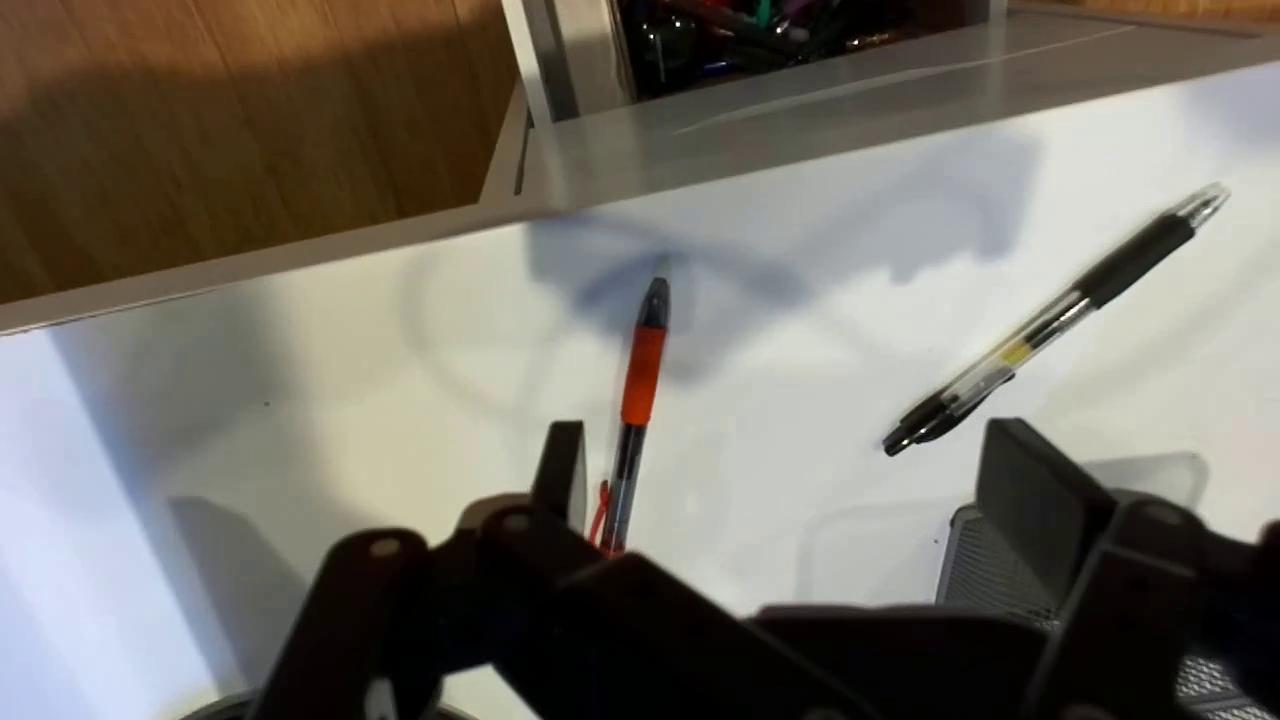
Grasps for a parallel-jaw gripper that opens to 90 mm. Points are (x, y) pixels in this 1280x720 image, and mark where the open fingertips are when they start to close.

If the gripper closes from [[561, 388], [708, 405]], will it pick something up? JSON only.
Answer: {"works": true}

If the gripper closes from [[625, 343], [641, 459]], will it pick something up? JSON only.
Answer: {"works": false, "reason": "too_narrow"}

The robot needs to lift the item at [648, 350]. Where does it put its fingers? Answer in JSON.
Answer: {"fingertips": [[589, 398], [678, 410]]}

